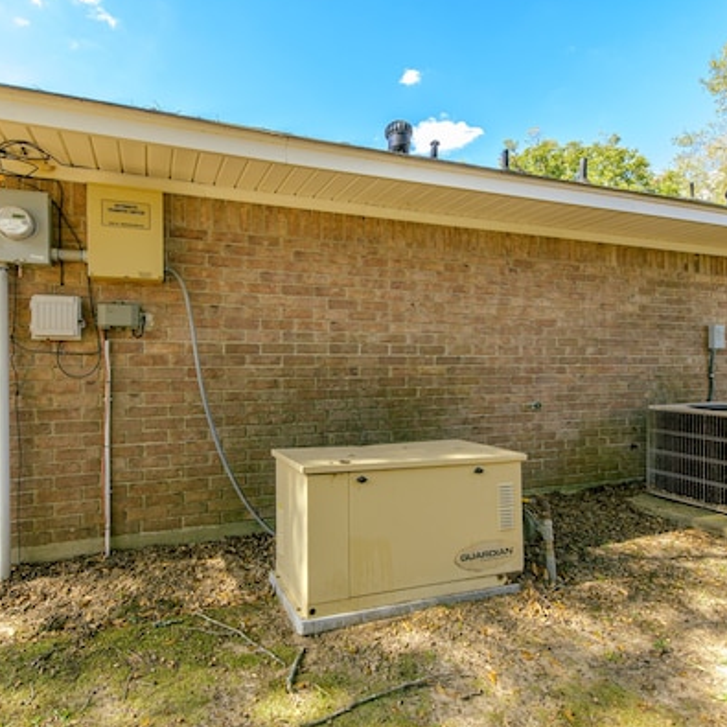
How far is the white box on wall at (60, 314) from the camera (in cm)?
291.0
